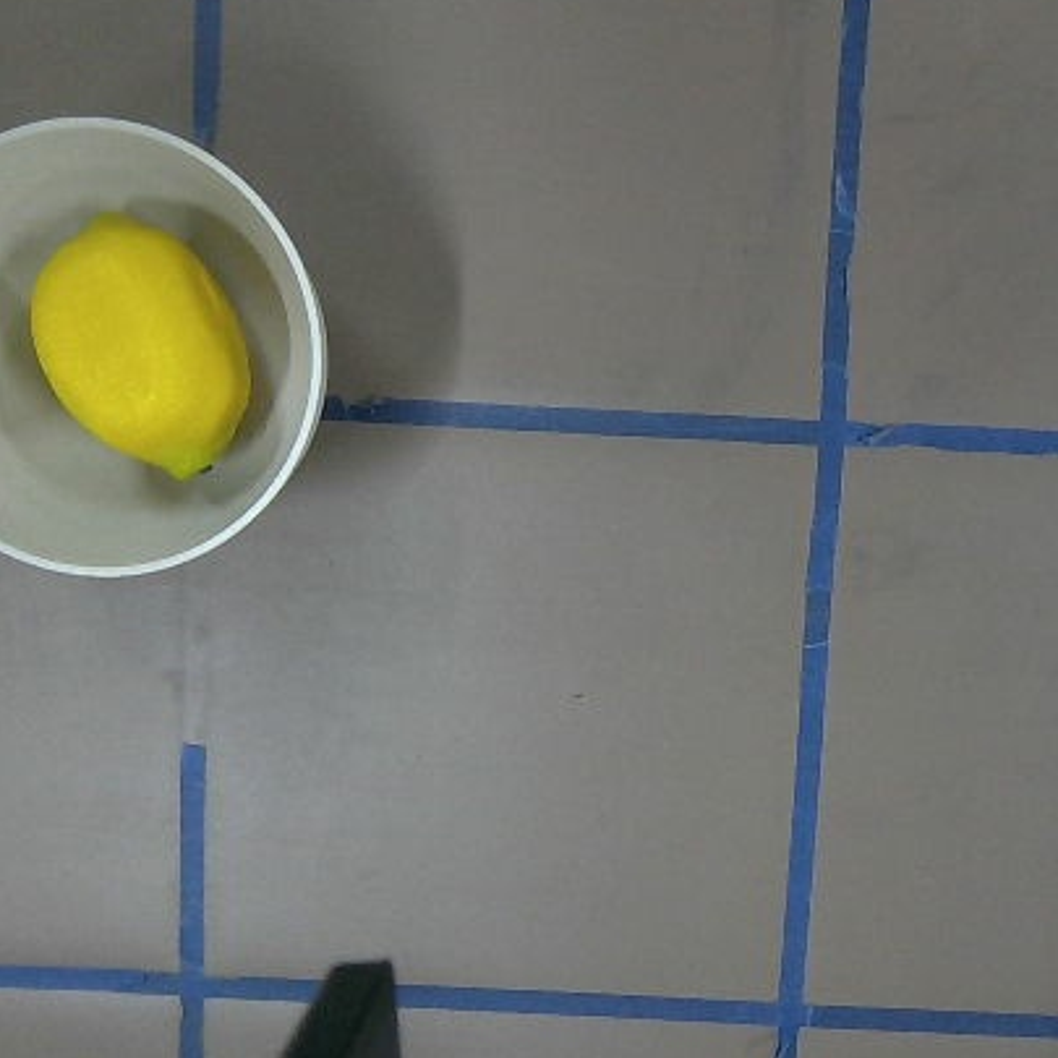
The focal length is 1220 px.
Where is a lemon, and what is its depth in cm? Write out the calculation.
Position in the image: (144, 361)
Opposite edges: (74, 416), (212, 278)
Size in pixels = √((212 − 74)² + (416 − 278)²) = 195 px
Physical size ≈ 6.8 cm
Depth = focal length × physical size / size in pixels = 1220 × 6.8 / 195 = 42.5 cm
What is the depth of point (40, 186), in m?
0.42
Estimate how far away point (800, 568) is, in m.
0.48
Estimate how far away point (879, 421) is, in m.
0.47
